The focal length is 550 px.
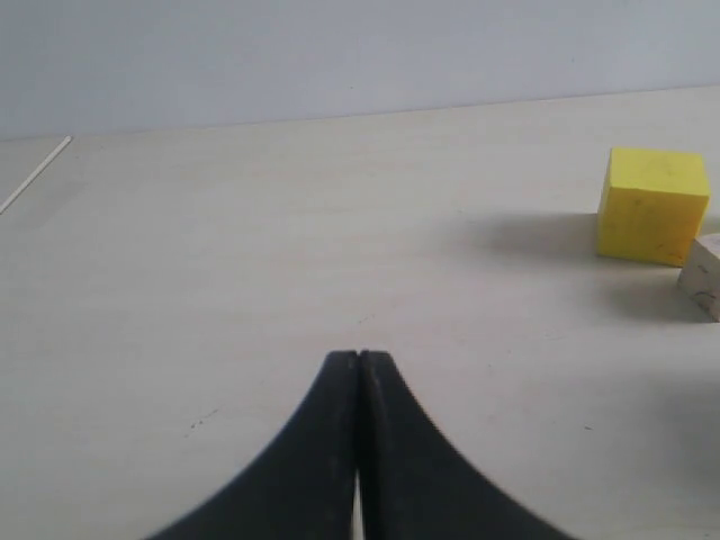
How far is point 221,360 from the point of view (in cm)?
35.8

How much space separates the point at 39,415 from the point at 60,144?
1.400ft

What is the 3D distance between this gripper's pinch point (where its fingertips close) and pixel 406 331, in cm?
24.9

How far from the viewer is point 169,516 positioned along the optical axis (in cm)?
27.7

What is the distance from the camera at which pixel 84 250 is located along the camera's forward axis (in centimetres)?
47.5

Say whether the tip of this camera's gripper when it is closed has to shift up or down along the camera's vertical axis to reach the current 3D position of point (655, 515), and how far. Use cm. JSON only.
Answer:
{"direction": "down", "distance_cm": 9.3}

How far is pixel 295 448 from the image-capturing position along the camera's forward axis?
79 millimetres

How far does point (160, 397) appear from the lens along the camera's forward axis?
0.34 m

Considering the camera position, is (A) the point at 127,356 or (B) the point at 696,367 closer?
(B) the point at 696,367

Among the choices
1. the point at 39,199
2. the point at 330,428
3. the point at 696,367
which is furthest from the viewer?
the point at 39,199

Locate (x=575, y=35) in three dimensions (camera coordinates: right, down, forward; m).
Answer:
(0.236, -0.228, 0.608)

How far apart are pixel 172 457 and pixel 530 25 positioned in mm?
542

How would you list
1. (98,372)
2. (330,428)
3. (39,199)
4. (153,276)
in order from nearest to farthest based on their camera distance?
(330,428) < (98,372) < (153,276) < (39,199)

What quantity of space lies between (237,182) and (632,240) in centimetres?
35.5

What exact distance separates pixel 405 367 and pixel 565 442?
0.10 meters

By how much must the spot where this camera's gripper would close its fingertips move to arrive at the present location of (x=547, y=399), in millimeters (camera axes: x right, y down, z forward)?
(105, 55, 194)

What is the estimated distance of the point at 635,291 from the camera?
1.240 ft

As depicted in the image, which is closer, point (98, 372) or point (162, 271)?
point (98, 372)

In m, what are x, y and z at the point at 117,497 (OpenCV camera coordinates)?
(-0.123, 0.130, 0.288)

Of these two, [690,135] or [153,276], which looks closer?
[153,276]

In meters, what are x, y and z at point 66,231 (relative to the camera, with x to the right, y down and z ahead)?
(-0.262, -0.012, 0.503)

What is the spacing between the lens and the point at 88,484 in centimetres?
29.5

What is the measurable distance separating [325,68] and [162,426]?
0.44 m

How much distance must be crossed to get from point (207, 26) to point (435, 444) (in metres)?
0.61

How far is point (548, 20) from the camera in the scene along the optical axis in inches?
23.57

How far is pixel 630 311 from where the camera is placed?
1.193 feet

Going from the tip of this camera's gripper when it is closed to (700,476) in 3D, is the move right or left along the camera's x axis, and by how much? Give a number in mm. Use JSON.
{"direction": "right", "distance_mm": 165}
